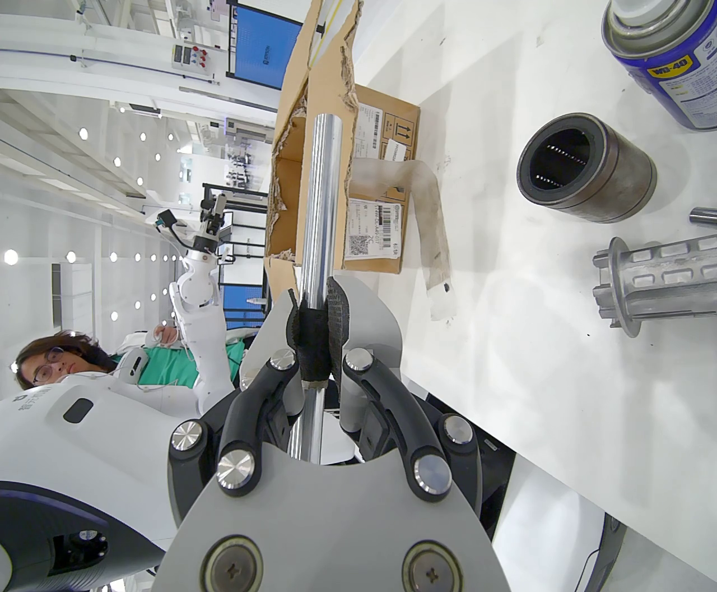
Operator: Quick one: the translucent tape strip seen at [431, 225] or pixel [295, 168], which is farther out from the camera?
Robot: pixel [295, 168]
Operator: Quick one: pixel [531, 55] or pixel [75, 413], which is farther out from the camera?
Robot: pixel [75, 413]
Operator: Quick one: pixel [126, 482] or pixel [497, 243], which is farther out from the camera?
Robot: pixel [126, 482]
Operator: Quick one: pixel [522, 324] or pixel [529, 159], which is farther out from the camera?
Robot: pixel [522, 324]
